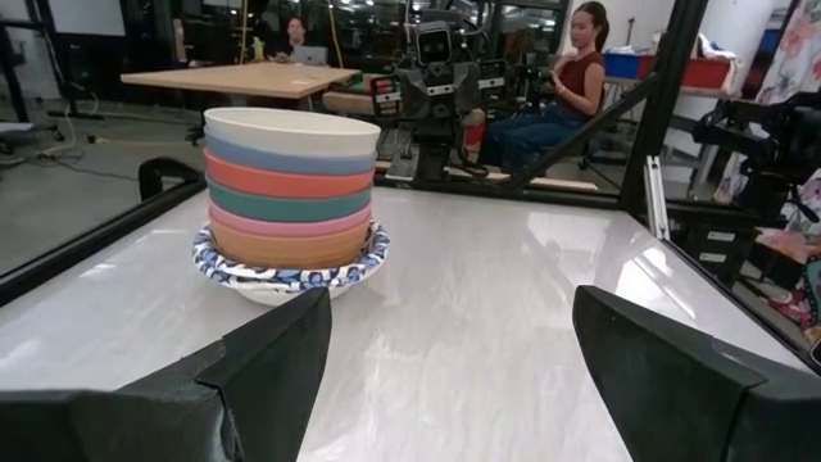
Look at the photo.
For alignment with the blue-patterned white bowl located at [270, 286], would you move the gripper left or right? Left.
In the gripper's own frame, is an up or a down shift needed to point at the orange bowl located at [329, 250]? Down.
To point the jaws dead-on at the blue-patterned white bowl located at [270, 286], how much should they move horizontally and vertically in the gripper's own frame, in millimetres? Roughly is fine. Left: 137 millimeters / down: 112 millimeters.
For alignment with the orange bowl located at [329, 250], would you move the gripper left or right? Left.
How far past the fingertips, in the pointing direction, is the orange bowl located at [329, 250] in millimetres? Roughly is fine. 265 millimeters.
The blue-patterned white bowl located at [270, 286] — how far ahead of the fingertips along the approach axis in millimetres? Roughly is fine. 229 millimeters.
